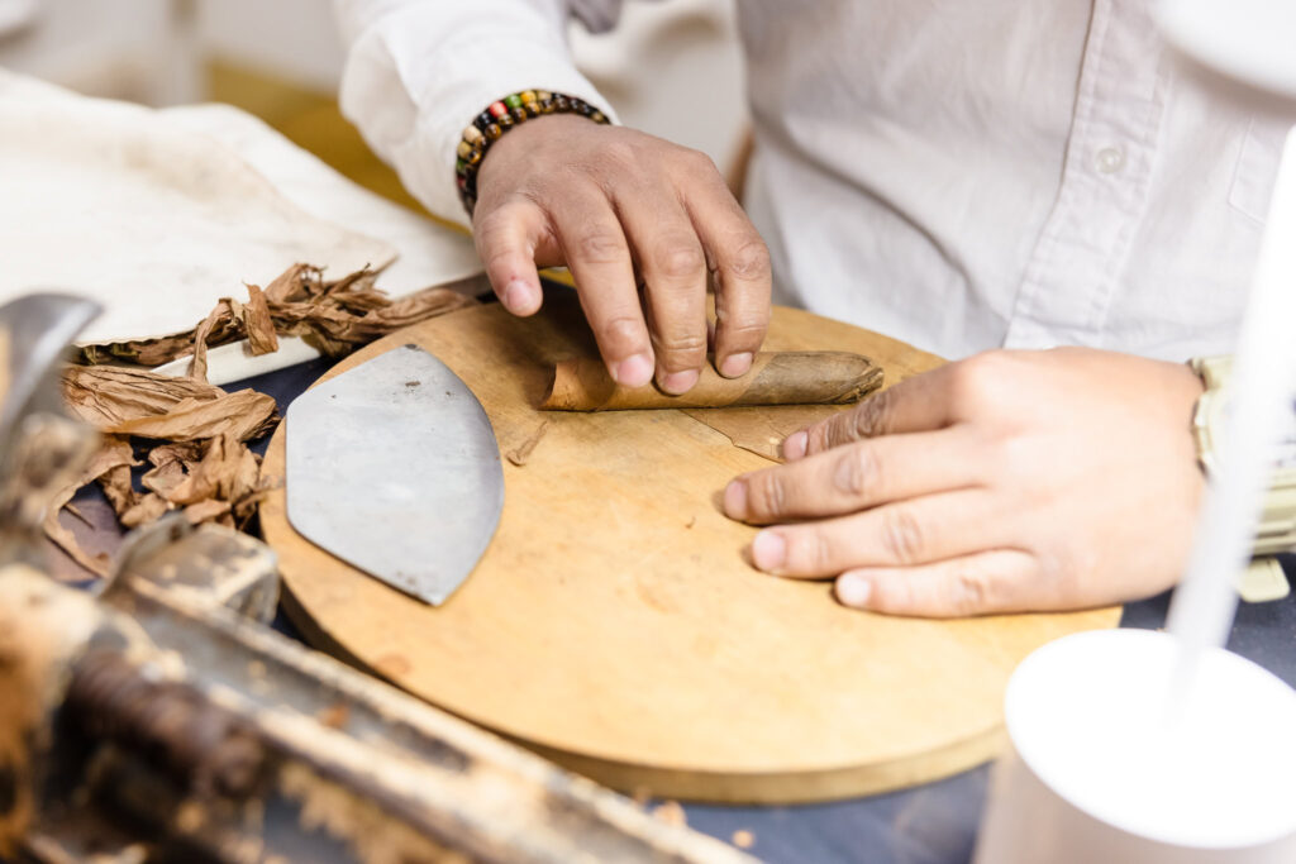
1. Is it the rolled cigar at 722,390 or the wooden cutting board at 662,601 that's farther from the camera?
The rolled cigar.
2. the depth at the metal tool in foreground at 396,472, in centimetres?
70 centimetres.
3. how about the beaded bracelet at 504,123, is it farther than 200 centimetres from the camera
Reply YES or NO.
NO.
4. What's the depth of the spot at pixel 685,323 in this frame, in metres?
0.76 metres.
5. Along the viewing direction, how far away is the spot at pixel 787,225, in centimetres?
99 centimetres.
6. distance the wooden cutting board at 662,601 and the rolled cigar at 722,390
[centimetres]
15 centimetres.
